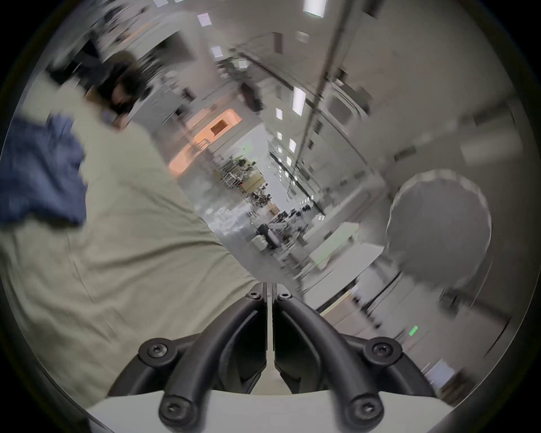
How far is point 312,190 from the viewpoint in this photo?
543.9 centimetres

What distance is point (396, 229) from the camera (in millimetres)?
903

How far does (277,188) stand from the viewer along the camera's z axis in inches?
223.84

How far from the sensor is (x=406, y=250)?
83.4cm

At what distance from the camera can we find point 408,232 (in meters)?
0.823

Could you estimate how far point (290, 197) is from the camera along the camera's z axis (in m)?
5.697
